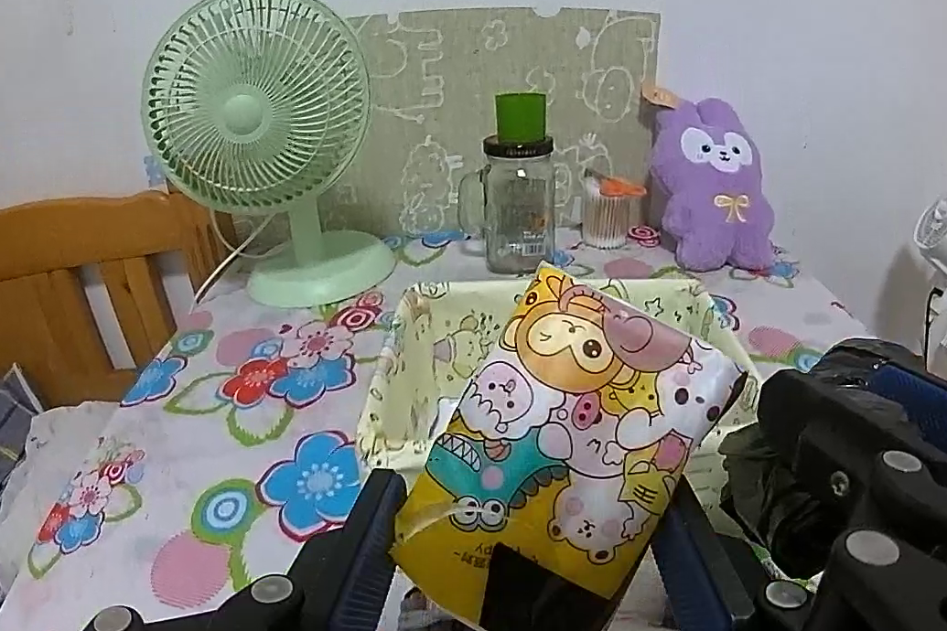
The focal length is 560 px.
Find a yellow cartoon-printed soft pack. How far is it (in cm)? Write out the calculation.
Pixel: (525, 525)
Opposite edges: (457, 409), (657, 522)
Span in the image = sqrt((657 - 457)^2 + (522 - 409)^2) = 230 px
Actual span: about 4.6 cm
Distance = focal length * actual span / span in the image = 560 * 4.6 / 230 = 11.2 cm
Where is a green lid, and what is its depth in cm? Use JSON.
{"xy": [520, 112], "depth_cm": 52.4}
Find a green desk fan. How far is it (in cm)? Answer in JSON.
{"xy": [255, 103], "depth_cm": 39.8}
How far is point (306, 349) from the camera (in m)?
0.478
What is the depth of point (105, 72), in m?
0.536
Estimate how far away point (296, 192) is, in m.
0.479
